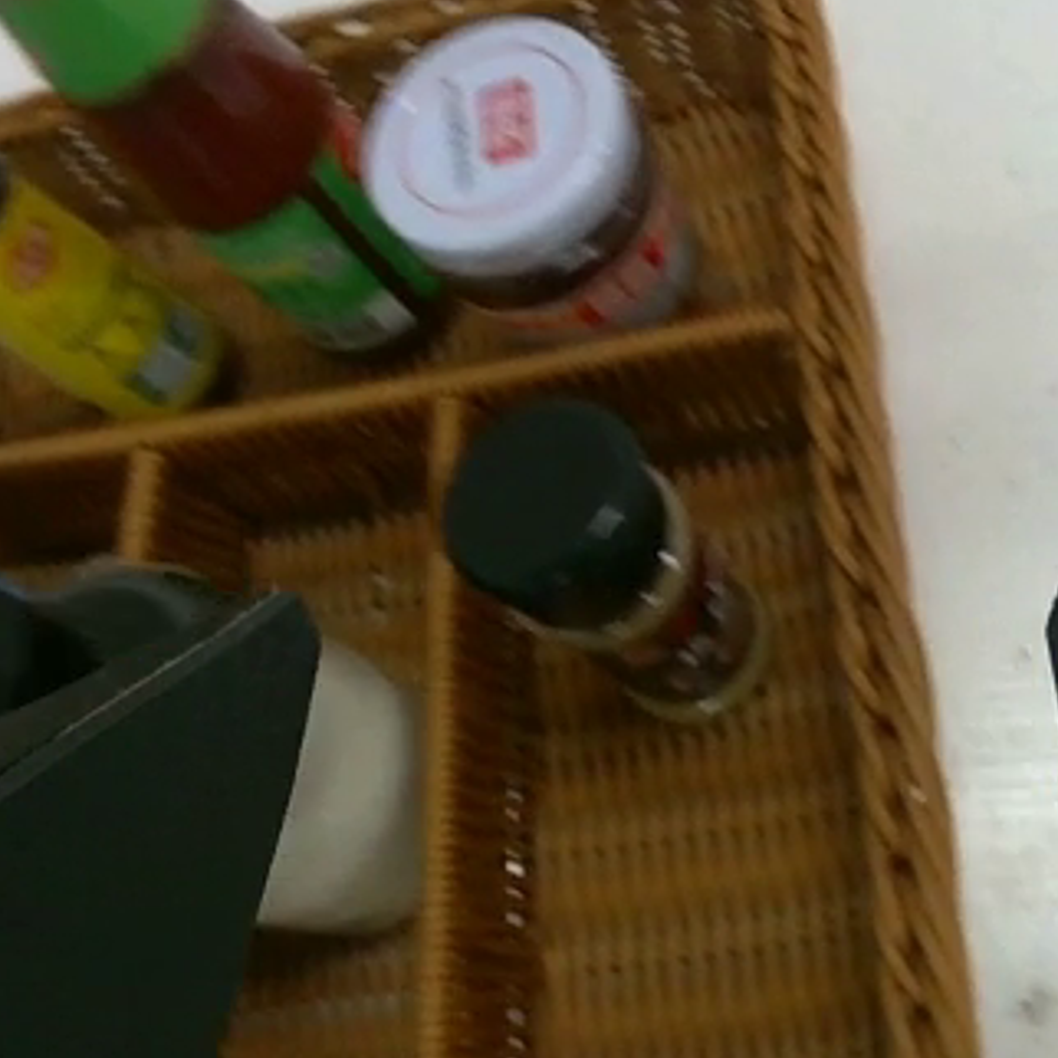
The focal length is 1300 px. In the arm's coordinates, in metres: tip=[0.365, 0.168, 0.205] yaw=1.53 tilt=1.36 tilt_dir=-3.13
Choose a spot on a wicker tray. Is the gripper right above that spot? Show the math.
Wicker tray: pixel (675, 993)
Where the gripper would land: (852, 819)
Gap right in the image ~ -0.051 m
Gap up in the image ~ -0.026 m
Image right, in the arm's axes = (cos(yaw), sin(yaw)) = (cos(1.53), sin(1.53)) = (0.041, 0.999)
Image up, in the arm's axes = (-sin(yaw), cos(yaw)) = (-0.999, 0.041)
Move = gap right * image right + gap up * image up = -0.051 * (0.041, 0.999) + (-0.026) * (-0.999, 0.041) = (0.024, -0.052) m
New position = tip + move = (0.365, 0.168) + (0.024, -0.052) = (0.389, 0.116) m
Distance to move = sqrt(0.024**2 + (-0.052)**2) = 0.057 m
Lined up (within 0.02 m)? 0.057 >= 0.02, so no
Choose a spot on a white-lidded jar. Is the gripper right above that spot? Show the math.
White-lidded jar: pixel (514, 172)
Where the gripper would land: (852, 819)
Gap right in the image ~ -0.058 m
Gap up in the image ~ 0.132 m
Image right, in the arm's axes = (cos(yaw), sin(yaw)) = (cos(1.53), sin(1.53)) = (0.041, 0.999)
Image up, in the arm's axes = (-sin(yaw), cos(yaw)) = (-0.999, 0.041)
Move = gap right * image right + gap up * image up = -0.058 * (0.041, 0.999) + 0.132 * (-0.999, 0.041) = (-0.134, -0.053) m
New position = tip + move = (0.365, 0.168) + (-0.134, -0.053) = (0.231, 0.115) m
Distance to move = sqrt((-0.134)**2 + (-0.053)**2) = 0.144 m
Lined up (within 0.02 m)? 0.144 >= 0.02, so no
